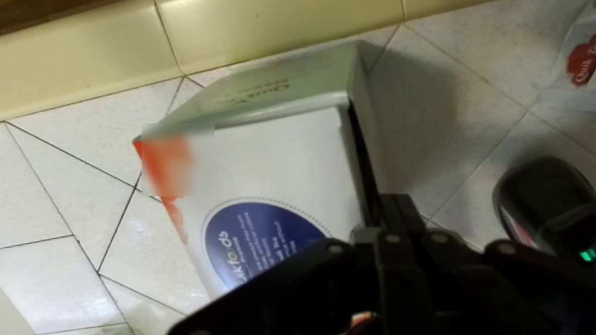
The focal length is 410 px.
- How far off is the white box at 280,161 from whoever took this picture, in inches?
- 6.6 inches
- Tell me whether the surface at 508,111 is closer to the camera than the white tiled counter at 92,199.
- yes
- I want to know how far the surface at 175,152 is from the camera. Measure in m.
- 0.176 meters
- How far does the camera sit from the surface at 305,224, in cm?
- 17.7 centimeters
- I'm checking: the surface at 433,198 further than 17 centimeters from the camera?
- yes
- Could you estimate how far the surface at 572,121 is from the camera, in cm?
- 27.7 centimeters
